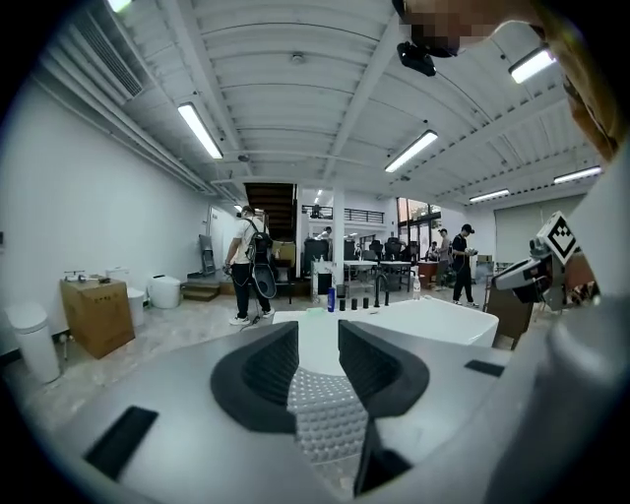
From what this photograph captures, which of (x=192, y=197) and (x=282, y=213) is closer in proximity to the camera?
(x=192, y=197)

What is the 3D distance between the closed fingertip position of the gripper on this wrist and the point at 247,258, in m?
1.891

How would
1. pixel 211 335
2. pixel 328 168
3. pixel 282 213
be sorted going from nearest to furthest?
pixel 211 335
pixel 328 168
pixel 282 213

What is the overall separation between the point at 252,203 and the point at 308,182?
1.709 metres

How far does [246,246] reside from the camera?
179.4cm

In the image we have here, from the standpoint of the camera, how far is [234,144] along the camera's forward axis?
73.83 inches

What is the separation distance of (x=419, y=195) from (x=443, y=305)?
395.4 centimetres

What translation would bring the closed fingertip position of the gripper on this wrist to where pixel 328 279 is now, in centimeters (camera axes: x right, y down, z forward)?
(20.2, 52.0, 269.6)

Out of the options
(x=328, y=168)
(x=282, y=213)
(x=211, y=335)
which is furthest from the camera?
(x=282, y=213)

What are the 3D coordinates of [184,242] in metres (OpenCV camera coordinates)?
(-3.112, -0.155, 2.796)

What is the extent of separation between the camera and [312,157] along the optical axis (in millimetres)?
2716

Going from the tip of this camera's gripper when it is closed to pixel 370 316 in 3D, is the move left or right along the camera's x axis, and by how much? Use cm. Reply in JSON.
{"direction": "right", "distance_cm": 39.4}

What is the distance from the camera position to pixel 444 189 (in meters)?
3.327

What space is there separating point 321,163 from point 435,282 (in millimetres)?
4563

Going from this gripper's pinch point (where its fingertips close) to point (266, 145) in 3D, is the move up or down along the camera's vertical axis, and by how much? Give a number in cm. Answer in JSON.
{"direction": "up", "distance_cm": 190.7}

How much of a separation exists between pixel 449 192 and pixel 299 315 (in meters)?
5.305

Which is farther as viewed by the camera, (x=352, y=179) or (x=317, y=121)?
(x=352, y=179)

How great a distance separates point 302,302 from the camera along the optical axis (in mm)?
2738

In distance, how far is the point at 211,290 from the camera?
2671mm

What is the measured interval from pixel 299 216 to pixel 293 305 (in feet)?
6.806

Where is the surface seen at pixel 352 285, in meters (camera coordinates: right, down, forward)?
(0.778, 0.806, 3.150)

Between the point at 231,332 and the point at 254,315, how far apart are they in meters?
0.565

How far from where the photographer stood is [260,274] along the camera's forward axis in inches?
72.30

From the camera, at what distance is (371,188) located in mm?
3541

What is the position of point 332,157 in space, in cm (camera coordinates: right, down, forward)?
(26.4, -162.5, 238.8)

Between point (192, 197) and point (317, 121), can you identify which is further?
point (192, 197)

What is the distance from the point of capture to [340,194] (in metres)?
3.358
